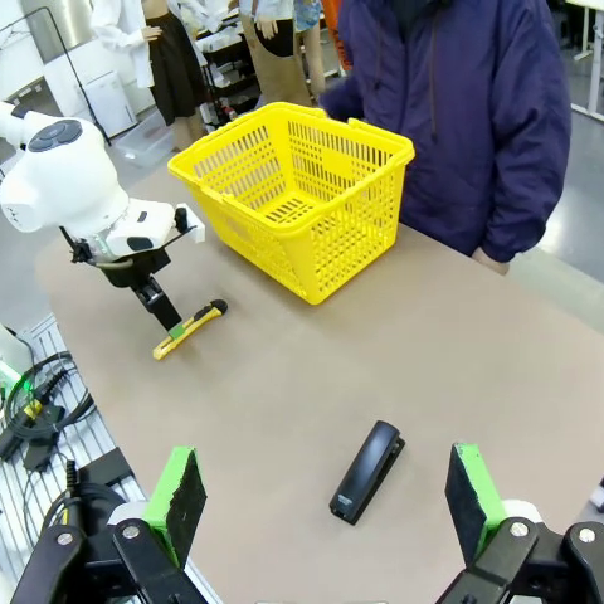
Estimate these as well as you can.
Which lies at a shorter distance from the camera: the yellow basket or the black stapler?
the black stapler

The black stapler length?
approx. 11.5 cm

